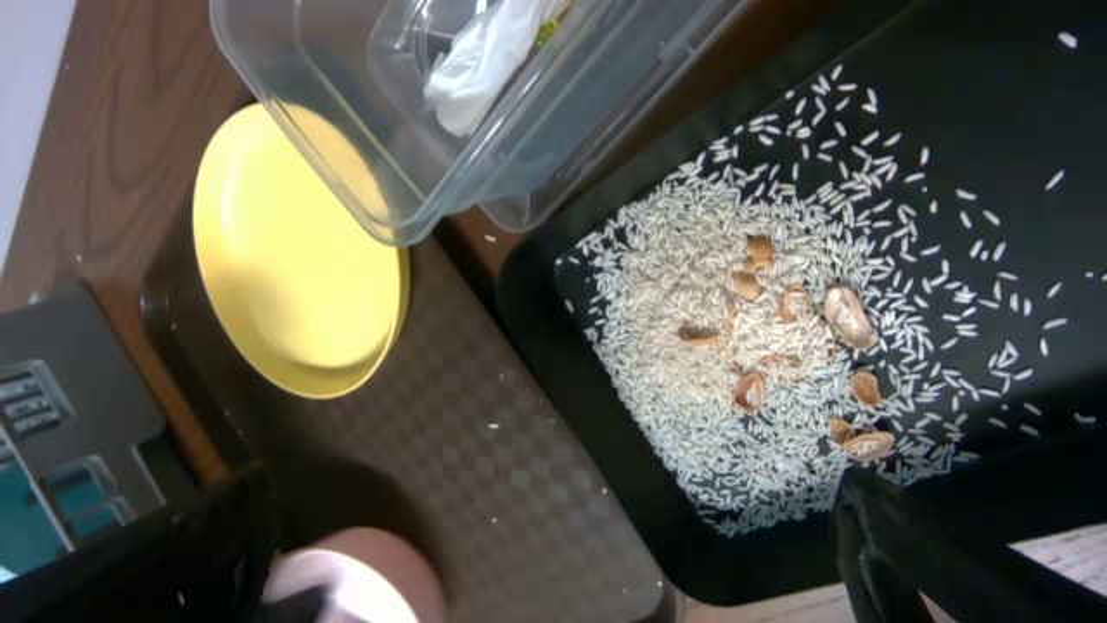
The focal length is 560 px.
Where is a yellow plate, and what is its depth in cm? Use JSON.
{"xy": [305, 282], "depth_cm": 37.3}
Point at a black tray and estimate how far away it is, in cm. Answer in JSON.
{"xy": [1016, 495], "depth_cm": 20.9}
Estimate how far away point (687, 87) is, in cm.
23.8
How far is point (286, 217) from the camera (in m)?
0.37
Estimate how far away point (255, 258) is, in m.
0.39
